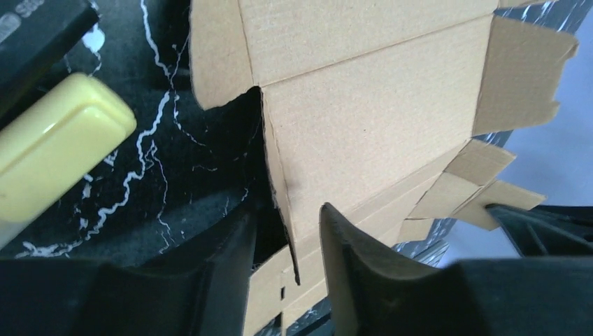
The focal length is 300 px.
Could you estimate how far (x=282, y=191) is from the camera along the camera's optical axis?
15.5 centimetres

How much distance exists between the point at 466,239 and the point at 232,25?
72.7cm

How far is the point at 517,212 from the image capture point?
30.0 cm

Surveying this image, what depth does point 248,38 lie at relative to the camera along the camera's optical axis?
11.5 centimetres

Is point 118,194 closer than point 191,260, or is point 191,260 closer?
point 191,260

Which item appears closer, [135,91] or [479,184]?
[135,91]

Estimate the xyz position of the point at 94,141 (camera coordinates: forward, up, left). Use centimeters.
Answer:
(9.1, 0.9, 6.0)

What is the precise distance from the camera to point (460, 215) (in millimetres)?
340

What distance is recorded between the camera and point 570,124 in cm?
52.2

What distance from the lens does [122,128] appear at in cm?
9.6

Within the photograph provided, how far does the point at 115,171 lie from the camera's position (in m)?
0.115

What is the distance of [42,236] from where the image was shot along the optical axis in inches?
4.31

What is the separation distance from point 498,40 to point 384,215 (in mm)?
155

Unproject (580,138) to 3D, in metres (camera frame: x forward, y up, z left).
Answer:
(0.516, 0.055, -0.500)

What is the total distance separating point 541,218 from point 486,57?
0.191 m

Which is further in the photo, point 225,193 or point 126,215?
point 225,193

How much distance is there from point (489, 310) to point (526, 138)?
2.253ft
